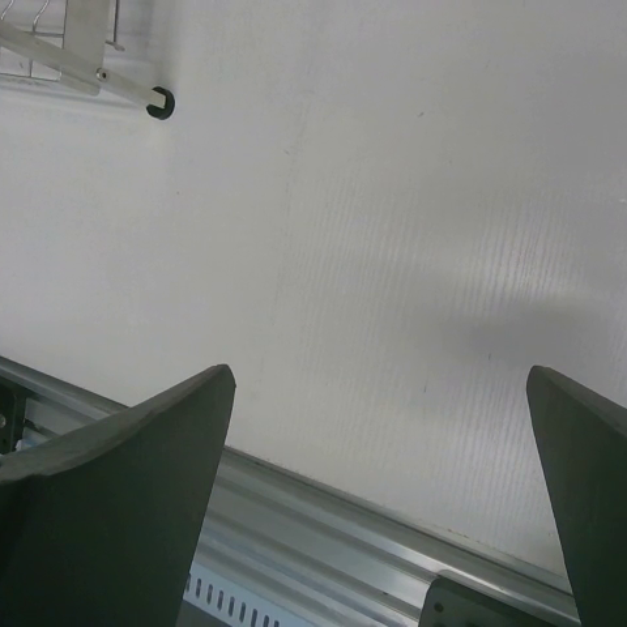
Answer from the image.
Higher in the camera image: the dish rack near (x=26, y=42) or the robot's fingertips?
In the camera image, the dish rack near (x=26, y=42) appears higher than the robot's fingertips.

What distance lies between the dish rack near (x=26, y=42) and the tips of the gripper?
It measures 303 mm.

